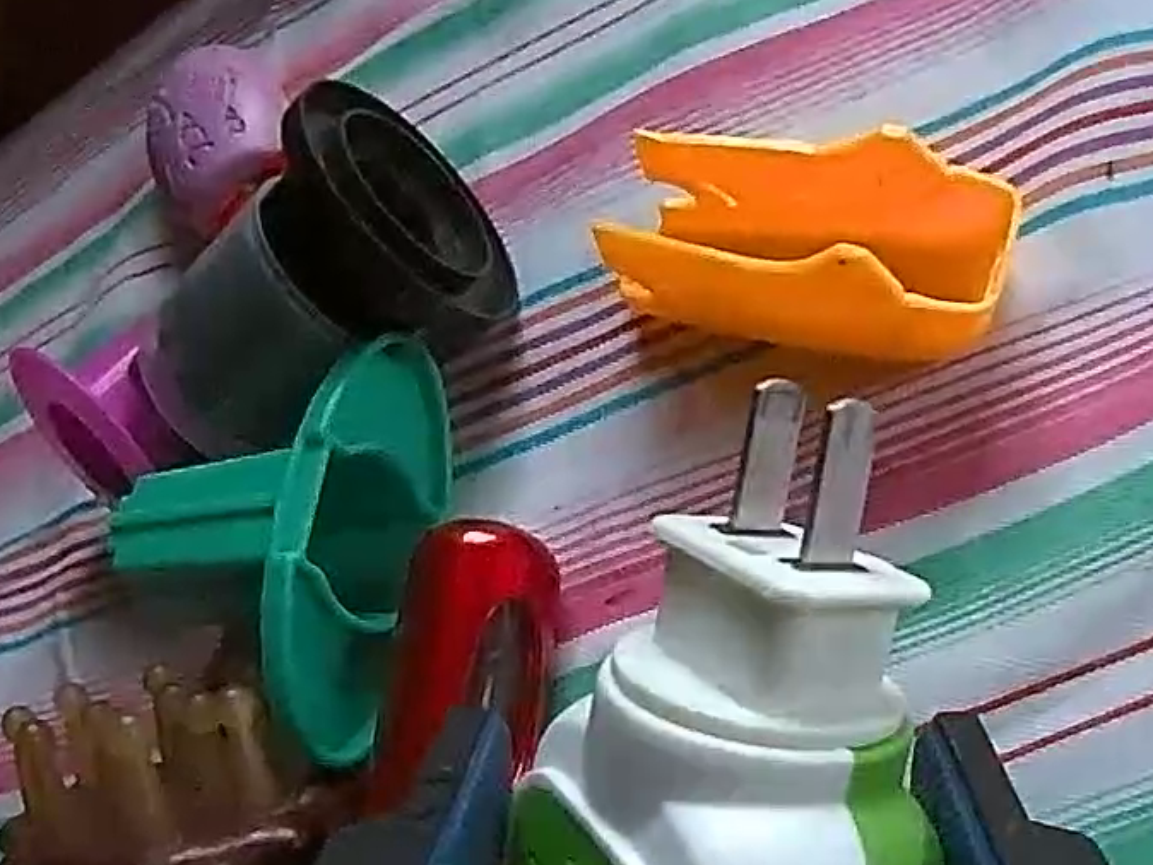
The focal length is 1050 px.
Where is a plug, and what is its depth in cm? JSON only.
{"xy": [734, 853], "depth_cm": 9.2}
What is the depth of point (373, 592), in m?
0.174
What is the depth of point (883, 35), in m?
0.198
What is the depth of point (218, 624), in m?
0.205
